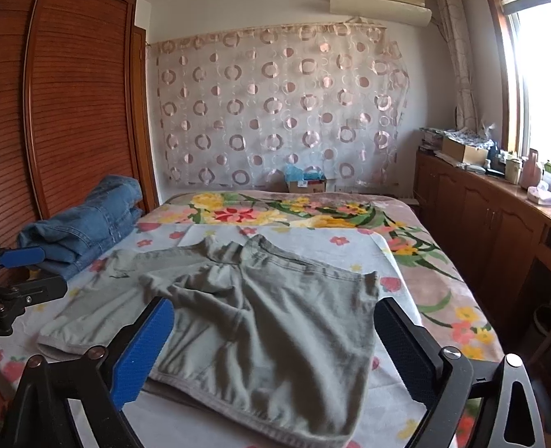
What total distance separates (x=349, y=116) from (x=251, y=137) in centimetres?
84.0

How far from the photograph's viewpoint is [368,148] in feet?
6.79

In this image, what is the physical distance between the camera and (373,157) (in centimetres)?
208.7

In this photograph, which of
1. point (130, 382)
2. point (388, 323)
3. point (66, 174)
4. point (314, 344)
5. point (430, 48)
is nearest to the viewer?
point (130, 382)

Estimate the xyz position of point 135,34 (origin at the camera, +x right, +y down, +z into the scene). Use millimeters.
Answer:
(-796, -1105, 1074)

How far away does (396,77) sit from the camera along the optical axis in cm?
180.6

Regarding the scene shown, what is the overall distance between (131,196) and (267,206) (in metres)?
0.91

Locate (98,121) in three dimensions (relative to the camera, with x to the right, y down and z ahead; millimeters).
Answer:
(-820, -491, 965)

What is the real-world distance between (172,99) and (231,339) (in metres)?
2.38

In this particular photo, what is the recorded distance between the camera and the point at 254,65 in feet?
6.31

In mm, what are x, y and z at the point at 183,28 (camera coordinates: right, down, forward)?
(-820, -1792, 1820)

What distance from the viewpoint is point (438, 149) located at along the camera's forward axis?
1.71 metres

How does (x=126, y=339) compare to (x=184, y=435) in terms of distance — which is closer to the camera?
(x=126, y=339)

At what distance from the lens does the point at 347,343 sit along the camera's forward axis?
9.18 inches

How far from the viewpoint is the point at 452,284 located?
2.001 feet

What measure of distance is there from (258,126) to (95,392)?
2.24m

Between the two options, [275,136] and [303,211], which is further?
[275,136]

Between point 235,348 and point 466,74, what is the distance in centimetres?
231.7

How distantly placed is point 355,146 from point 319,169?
36.5 centimetres

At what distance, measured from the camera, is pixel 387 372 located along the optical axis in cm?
20.6

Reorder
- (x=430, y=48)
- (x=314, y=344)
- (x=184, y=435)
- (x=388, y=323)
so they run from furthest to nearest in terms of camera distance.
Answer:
(x=430, y=48), (x=314, y=344), (x=184, y=435), (x=388, y=323)

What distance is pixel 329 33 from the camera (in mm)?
1751

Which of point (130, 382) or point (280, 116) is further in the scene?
point (280, 116)
